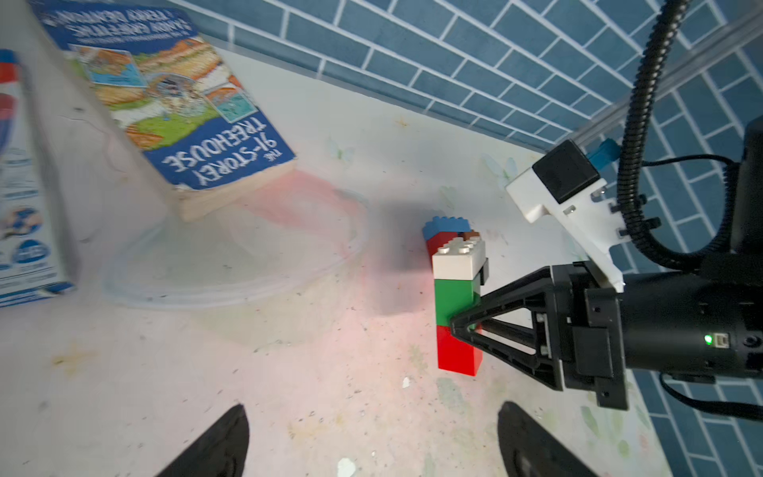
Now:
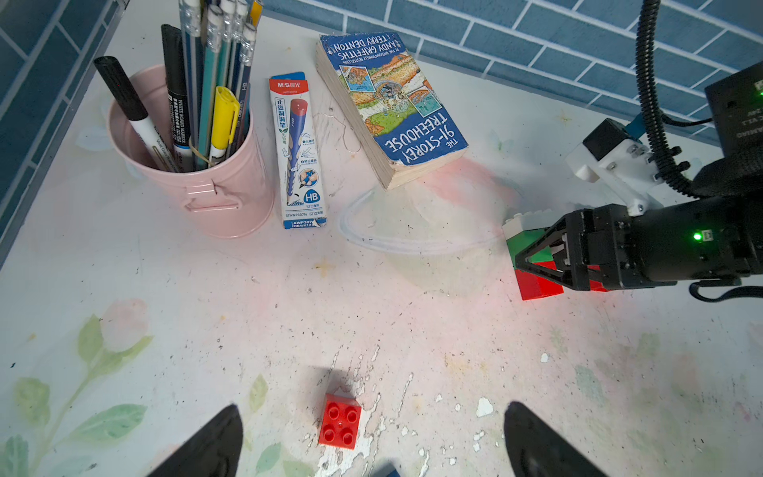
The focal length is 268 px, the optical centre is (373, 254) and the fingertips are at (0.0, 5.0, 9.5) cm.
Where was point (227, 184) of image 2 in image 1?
out of view
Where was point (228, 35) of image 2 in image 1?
out of view
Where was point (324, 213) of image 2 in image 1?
[59, 275]
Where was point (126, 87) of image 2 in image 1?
out of view
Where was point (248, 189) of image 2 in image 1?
out of view
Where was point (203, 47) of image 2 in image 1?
out of view
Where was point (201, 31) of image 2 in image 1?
out of view
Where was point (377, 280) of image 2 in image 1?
[178, 353]
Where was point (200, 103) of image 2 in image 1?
out of view
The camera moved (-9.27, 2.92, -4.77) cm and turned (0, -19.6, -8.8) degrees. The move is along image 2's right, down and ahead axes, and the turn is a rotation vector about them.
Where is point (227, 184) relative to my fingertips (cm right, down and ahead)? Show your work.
In image 1: out of view, so can't triangulate
Depth by eye ≈ 21.3 cm
Right of the camera ≈ -11.6 cm
Down from the camera ≈ -5.2 cm
From the fingertips = (right, down, depth) − fingertips = (-11.6, -5.2, 21.3) − (0.0, 5.0, 9.5) = (-11.6, -10.2, 11.8) cm
Would the fingertips close on that exact spot? no
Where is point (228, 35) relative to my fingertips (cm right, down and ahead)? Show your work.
In image 1: out of view, so can't triangulate
Depth by eye ≈ 16.0 cm
Right of the camera ≈ -8.6 cm
Down from the camera ≈ -12.3 cm
From the fingertips = (right, down, depth) − fingertips = (-8.6, -12.3, 16.0) − (0.0, 5.0, 9.5) = (-8.6, -17.3, 6.5) cm
Would the fingertips close on that exact spot? no
